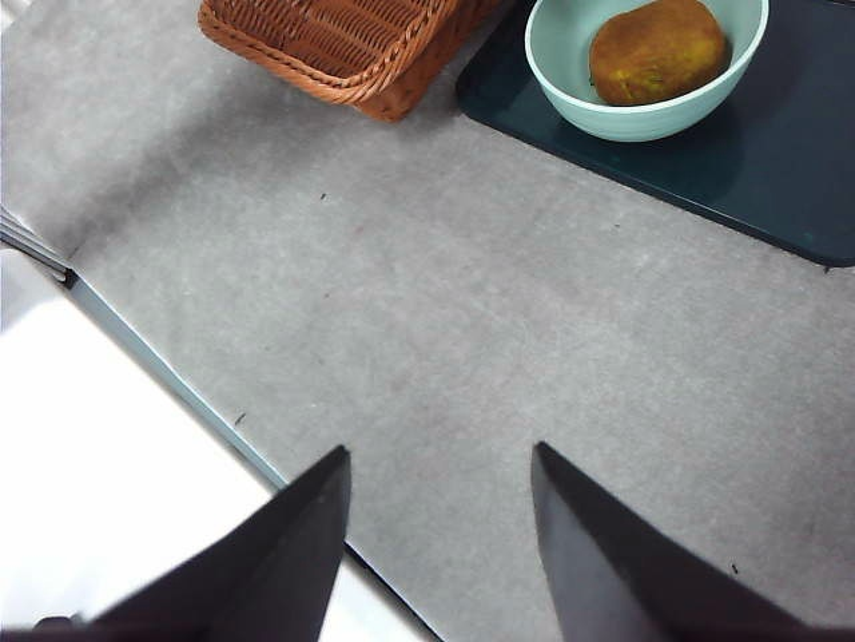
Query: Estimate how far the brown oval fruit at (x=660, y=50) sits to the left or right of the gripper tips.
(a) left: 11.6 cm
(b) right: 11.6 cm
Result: b
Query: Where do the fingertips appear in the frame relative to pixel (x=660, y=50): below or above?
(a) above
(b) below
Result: b
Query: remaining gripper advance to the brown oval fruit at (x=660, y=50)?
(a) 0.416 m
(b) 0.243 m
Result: b
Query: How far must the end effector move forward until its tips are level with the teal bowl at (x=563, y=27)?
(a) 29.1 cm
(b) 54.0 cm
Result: a
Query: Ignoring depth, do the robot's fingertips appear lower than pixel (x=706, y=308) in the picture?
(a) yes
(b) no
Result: a
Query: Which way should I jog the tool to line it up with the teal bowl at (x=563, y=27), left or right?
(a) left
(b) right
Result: b
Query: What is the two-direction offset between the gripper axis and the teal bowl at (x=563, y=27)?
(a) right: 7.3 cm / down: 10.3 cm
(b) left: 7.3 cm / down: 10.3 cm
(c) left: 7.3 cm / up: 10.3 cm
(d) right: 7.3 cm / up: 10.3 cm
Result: d
